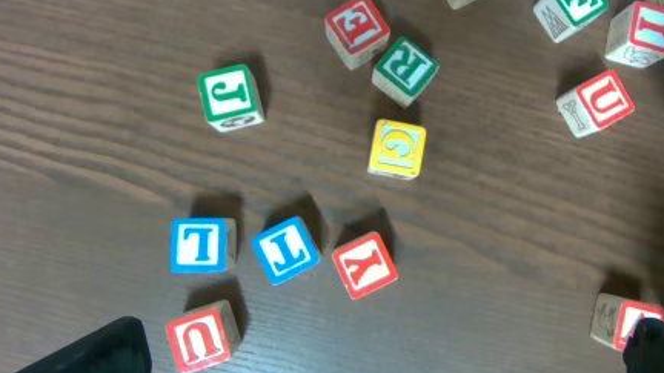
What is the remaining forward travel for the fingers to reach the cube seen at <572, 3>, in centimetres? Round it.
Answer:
approximately 26 cm
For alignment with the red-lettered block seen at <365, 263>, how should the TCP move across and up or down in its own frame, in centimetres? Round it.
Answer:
left 1 cm / down 10 cm
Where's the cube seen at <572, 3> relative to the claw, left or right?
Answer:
right
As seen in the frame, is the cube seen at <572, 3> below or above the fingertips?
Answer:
above
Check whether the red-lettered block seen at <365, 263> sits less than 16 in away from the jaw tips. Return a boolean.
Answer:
true
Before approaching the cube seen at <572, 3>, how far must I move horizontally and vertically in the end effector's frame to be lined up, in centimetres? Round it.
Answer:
right 12 cm / up 3 cm
